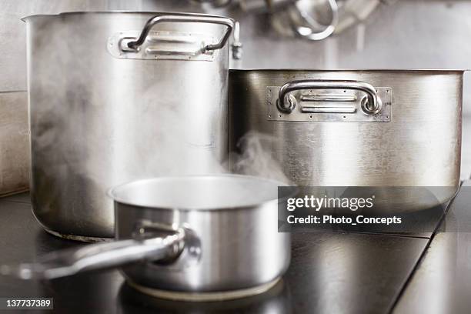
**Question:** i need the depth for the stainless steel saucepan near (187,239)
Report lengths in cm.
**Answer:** 95.8 cm

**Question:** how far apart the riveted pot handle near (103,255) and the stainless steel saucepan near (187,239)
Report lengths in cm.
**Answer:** 10.2 cm

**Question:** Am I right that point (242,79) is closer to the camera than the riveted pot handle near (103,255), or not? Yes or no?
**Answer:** no

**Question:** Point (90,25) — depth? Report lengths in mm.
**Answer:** 1163 mm

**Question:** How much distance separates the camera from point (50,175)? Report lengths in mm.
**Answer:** 1208 mm

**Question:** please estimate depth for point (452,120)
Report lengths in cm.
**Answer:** 133.5 cm

